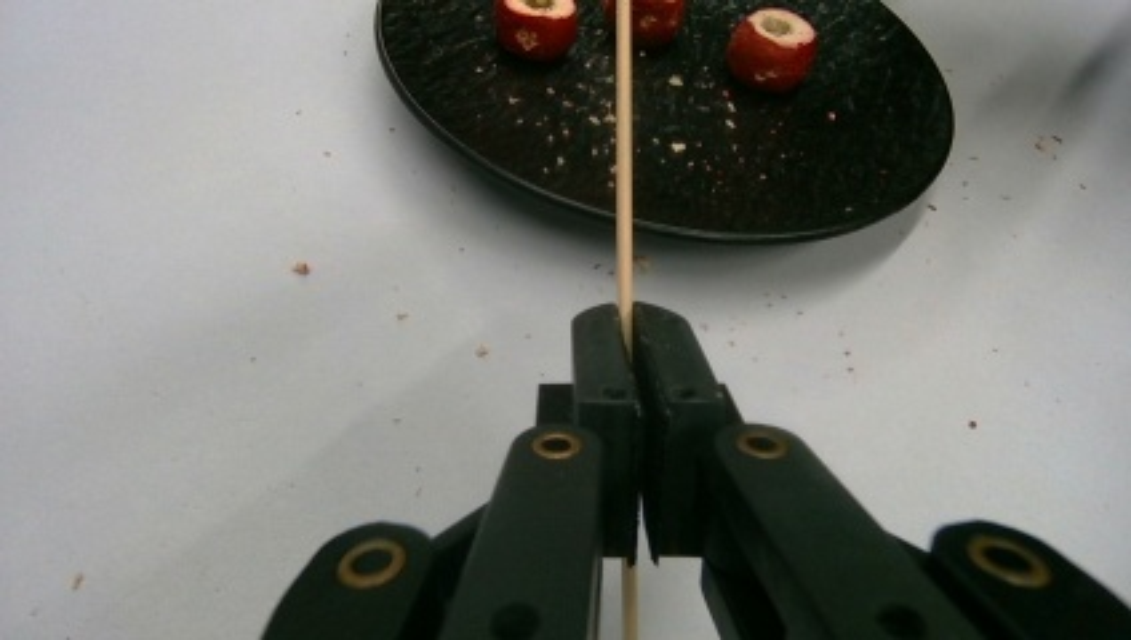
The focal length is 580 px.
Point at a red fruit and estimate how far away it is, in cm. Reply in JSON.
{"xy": [532, 28], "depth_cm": 19.9}
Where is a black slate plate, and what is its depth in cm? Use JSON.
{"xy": [764, 166], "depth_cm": 19.1}
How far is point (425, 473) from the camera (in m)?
0.133
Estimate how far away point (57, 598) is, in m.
0.111
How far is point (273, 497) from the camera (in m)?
0.126
